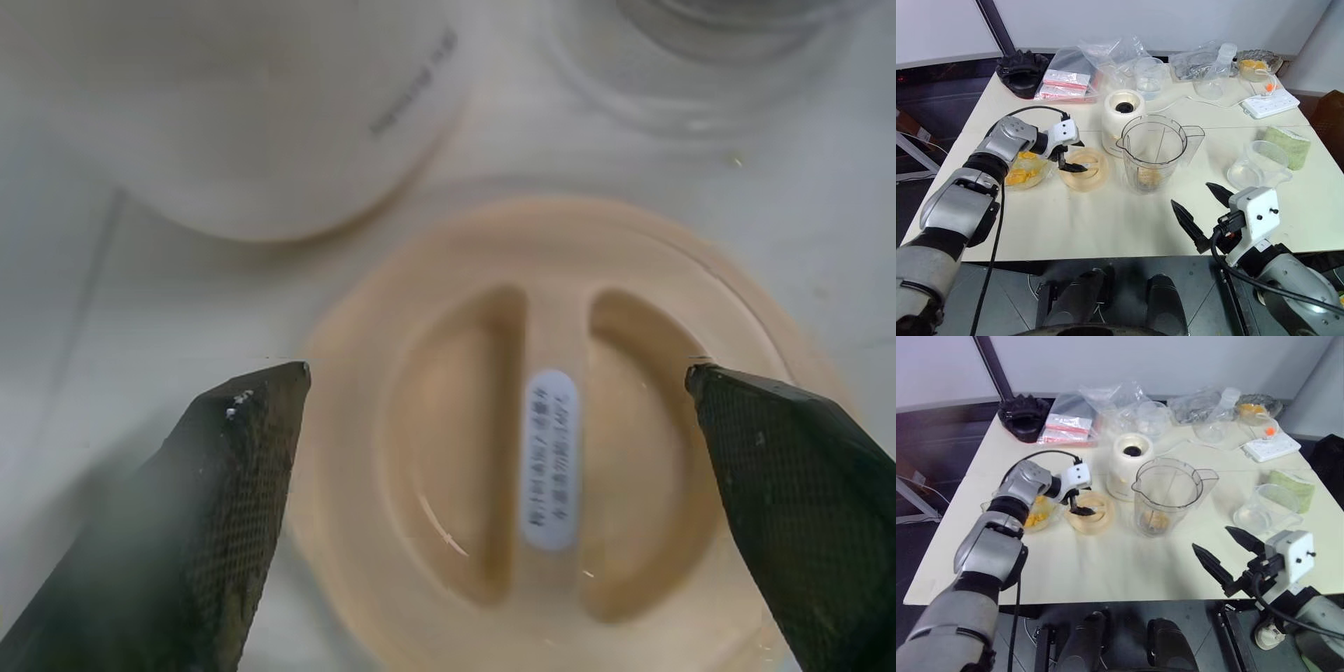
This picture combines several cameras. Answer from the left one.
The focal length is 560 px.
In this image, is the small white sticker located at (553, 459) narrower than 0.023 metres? yep
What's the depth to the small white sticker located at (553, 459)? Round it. 12 centimetres
